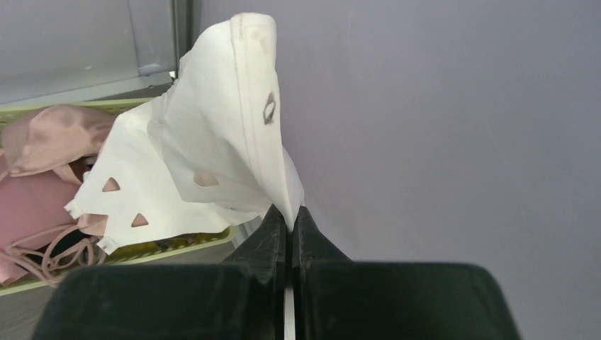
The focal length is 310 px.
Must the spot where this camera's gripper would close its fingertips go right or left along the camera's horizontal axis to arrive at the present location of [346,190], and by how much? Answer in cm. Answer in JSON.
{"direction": "right", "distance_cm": 3.6}

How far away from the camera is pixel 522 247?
111 mm

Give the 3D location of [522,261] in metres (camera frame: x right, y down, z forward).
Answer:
(0.084, 0.032, 0.112)

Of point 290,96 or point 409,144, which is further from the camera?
point 290,96

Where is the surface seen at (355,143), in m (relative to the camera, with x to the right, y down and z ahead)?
(0.034, -0.018, 0.179)

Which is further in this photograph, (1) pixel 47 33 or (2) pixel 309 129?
(1) pixel 47 33

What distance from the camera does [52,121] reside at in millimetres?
330

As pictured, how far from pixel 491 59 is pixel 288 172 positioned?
79 millimetres

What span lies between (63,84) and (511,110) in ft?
1.804

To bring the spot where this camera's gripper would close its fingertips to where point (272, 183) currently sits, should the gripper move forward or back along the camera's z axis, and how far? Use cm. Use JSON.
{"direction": "back", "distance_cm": 3.2}

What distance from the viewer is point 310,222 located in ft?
0.382

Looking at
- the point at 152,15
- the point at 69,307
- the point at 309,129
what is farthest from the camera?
the point at 152,15

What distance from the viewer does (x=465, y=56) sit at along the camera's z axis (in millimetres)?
107

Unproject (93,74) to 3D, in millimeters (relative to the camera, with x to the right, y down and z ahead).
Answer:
(-301, -148, 450)

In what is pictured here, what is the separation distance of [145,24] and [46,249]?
297 millimetres

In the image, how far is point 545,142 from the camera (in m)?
0.094

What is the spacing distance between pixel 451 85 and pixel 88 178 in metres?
0.348

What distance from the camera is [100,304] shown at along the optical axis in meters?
0.032

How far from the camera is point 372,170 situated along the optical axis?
0.174m

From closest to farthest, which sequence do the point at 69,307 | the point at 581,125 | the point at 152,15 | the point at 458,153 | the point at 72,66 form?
the point at 69,307
the point at 581,125
the point at 458,153
the point at 152,15
the point at 72,66

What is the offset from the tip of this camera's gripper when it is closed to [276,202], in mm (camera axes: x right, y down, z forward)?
(-5, -7, -31)

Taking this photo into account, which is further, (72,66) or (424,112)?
(72,66)

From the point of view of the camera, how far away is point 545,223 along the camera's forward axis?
101 millimetres

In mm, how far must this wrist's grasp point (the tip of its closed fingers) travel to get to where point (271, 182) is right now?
36

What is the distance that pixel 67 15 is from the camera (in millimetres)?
333

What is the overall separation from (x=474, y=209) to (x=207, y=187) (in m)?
0.129

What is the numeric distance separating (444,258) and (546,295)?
1.69 inches
